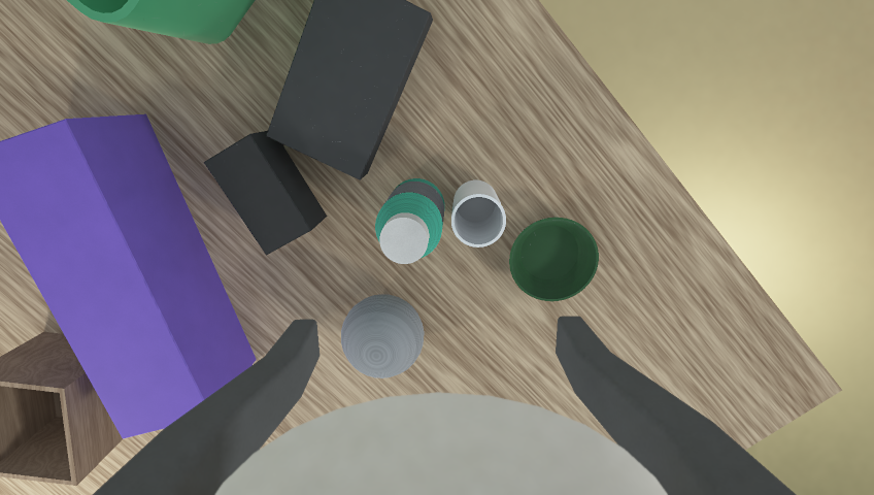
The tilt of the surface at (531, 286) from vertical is 26°.
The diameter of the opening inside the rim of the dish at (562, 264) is 0.066 m.
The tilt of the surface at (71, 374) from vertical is 0°.
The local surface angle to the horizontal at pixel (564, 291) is 66°.
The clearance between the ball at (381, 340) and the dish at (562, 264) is 0.081 m.
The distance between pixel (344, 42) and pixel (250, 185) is 0.120 m.
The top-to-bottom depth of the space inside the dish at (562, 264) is 0.019 m.
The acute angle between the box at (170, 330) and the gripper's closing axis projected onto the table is 74°.
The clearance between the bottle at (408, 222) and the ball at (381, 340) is 0.047 m.
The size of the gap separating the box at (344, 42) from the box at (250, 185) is 0.004 m.
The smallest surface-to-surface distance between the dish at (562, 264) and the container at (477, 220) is 0.021 m.
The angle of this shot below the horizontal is 73°.
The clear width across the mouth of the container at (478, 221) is 0.033 m.
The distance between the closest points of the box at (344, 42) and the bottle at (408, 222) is 0.024 m.
